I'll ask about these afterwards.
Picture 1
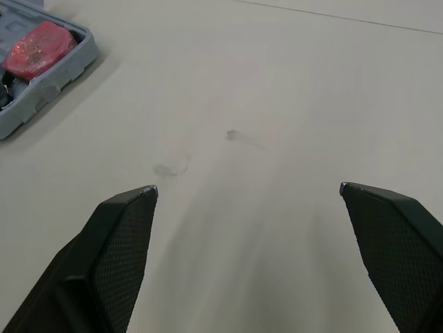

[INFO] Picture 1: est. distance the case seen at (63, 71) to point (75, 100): 2.8 cm
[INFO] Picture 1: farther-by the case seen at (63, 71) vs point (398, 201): 14.1 cm
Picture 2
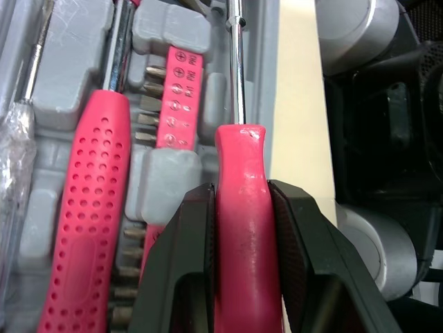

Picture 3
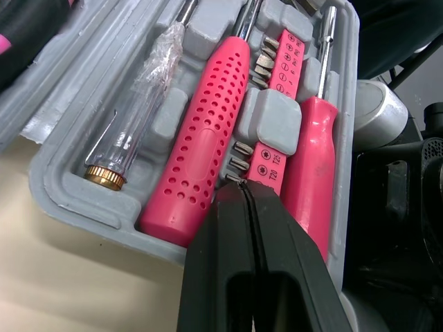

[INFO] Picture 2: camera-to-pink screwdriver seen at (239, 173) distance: 8.7 cm
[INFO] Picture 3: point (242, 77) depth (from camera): 11.9 cm
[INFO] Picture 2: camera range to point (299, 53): 14.4 cm
